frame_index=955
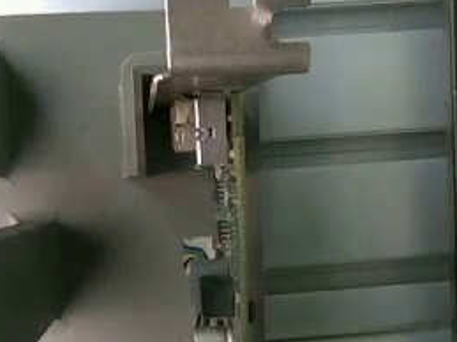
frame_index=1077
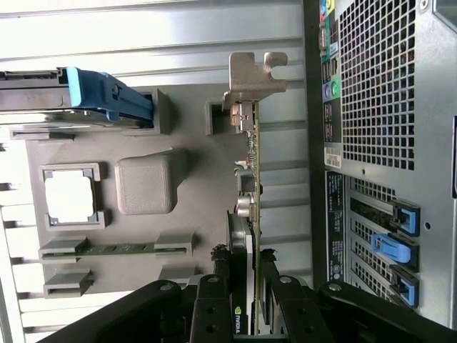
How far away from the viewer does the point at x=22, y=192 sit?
About 28.9 centimeters from the camera.
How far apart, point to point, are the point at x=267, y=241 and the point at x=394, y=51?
The distance is about 21.0 centimeters.
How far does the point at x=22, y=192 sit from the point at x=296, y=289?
30.5 centimeters or so.
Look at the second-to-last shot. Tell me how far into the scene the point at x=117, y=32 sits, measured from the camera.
21.7 centimeters from the camera.
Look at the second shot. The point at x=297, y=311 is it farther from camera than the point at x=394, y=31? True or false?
false
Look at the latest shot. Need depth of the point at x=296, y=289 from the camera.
Approximately 9.9 centimeters.
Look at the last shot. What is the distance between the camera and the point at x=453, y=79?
11.9 centimeters or so.
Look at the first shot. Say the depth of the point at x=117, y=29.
Somewhere near 21.7 centimeters.
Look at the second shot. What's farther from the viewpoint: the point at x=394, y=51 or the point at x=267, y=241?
The point at x=267, y=241 is further away.
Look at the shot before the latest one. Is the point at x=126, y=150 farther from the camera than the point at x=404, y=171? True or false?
false
